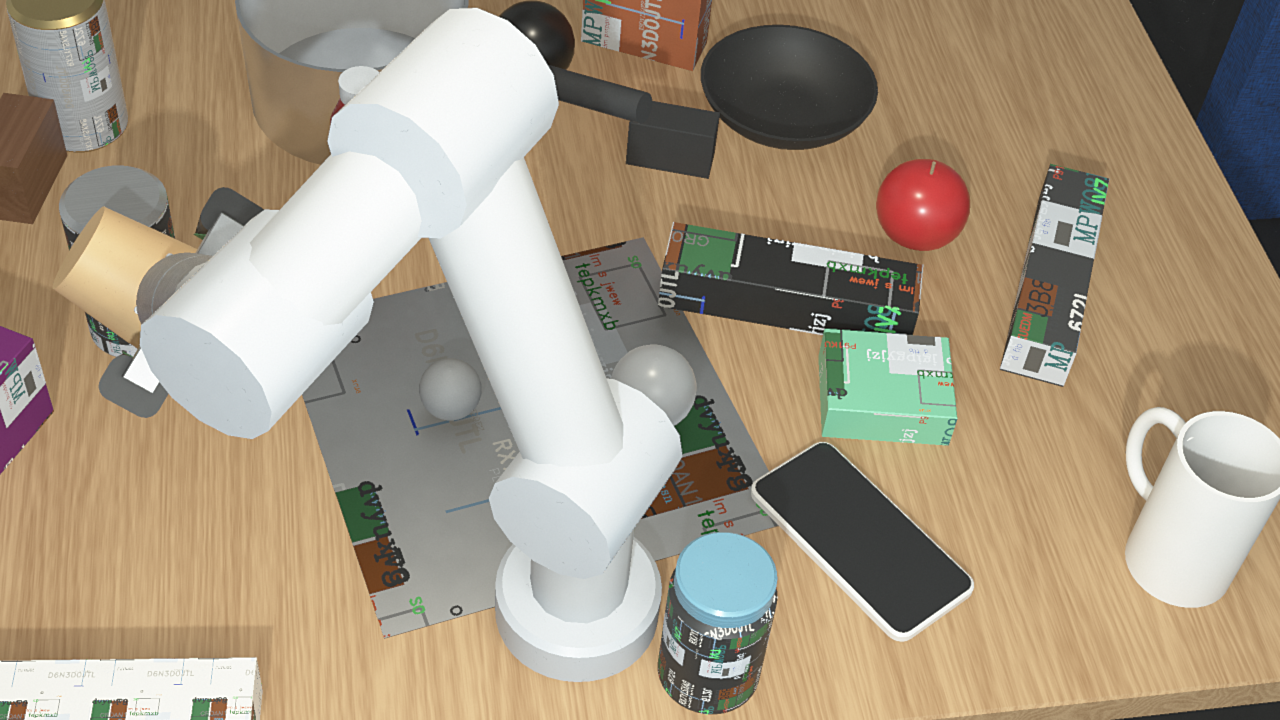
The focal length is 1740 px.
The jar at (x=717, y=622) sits 94.6 cm from the camera.
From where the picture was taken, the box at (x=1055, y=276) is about 122.6 cm away.
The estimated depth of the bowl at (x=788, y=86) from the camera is 139.4 cm.
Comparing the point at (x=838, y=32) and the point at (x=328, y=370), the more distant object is the point at (x=838, y=32).
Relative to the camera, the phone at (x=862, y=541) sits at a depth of 109.9 cm.
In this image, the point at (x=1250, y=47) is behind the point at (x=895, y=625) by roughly 104.8 cm.
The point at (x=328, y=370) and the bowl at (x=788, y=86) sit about 45.6 cm from each other.
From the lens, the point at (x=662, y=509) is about 111.5 cm away.
